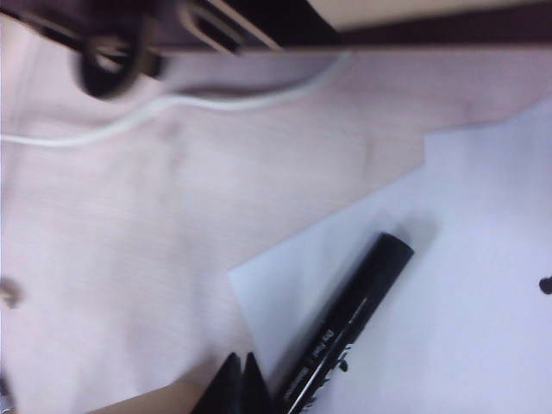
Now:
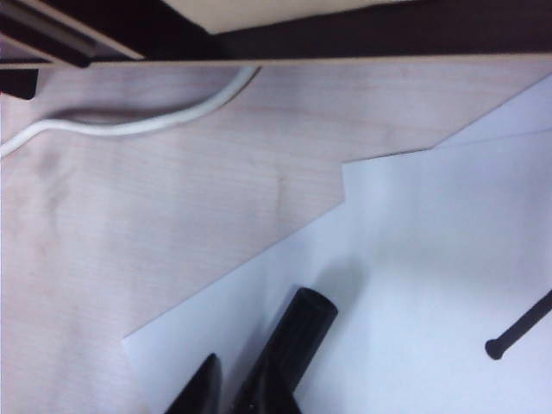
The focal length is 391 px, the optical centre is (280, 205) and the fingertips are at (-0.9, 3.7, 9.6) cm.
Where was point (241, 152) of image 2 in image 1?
[334, 125]
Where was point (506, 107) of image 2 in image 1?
out of view
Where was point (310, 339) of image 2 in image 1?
[388, 274]
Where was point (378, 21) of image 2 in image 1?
[468, 22]
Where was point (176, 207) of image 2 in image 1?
[276, 168]
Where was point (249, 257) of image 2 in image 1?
[338, 209]
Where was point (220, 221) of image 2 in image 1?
[313, 180]
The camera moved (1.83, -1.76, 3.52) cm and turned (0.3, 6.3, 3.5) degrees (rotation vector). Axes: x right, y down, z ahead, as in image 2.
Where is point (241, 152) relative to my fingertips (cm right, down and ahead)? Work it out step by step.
Same point in image 1: (334, 125)
Lens distortion: small
Without the rotation = (334, 125) rotated by (-0.3, -6.3, -3.5) degrees = (286, 126)
Shift in x = 286 - 241 = 45 px
Pixels from centre = 286 - 280 = 6 px
Depth = (focal length * move right - pixels from centre * move ahead) / shift = (391 * 1.83 - 6 * 3.52) / 45 = (715.53 - 21.12) / 45 = 694.41 / 45 = 15.4 cm
Right of the camera = (x - centre x) * depth / focal length = (241 - 280) * 15.4 / 391 = -1.5 cm
Down from the camera = (y - centre y) * depth / focal length = (152 - 205) * 15.4 / 391 = -2.1 cm
From the fingertips = (right, down, depth) - fingertips = (-1.5, -2.1, 15.4) - (-0.9, 3.7, 9.6) = (-0.6, -5.8, 5.8) cm
Is that point where the fingertips would close? no
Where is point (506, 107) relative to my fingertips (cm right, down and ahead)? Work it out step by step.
Same point in image 1: out of view, so can't triangulate
Estimated depth: about 11.7 cm
Right of the camera = (x - centre x) * depth / focal length = (506 - 280) * 11.7 / 391 = 6.8 cm
Down from the camera = (y - centre y) * depth / focal length = (107 - 205) * 11.7 / 391 = -2.9 cm
From the fingertips = (right, down, depth) - fingertips = (6.8, -2.9, 11.7) - (-0.9, 3.7, 9.6) = (7.7, -6.6, 2.1) cm
Is that point where the fingertips would close? no
